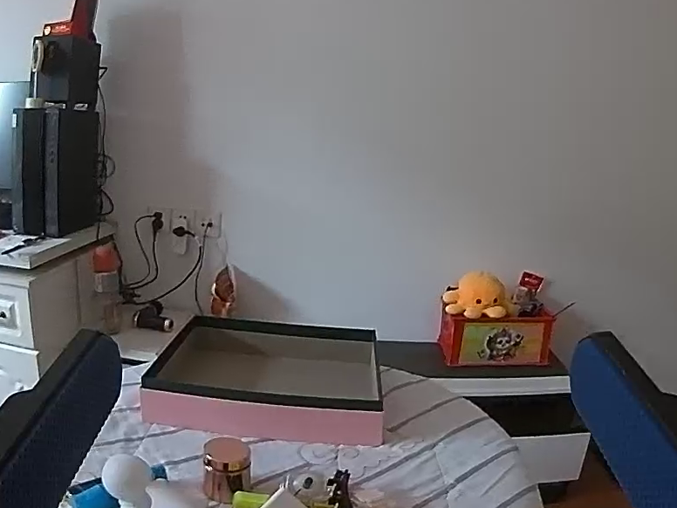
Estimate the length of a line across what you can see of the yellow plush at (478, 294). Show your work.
Actual size ~ 19.7 cm
Opposite edges: (442, 296), (508, 294)
Apparent size = sqrt((508 - 442)**2 + (296 - 294)**2) = 66 px
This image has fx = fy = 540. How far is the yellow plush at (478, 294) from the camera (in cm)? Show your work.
Distance from the camera = focal length * actual size / apparent size = 540 * 19.7 / 66 = 161.2 cm
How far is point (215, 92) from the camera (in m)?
1.67
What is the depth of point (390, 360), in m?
1.54
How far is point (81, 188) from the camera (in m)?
1.50
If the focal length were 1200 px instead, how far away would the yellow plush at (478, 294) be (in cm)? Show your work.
Distance from the camera = focal length * actual size / apparent size = 1200 * 19.7 / 66 = 358.2 cm
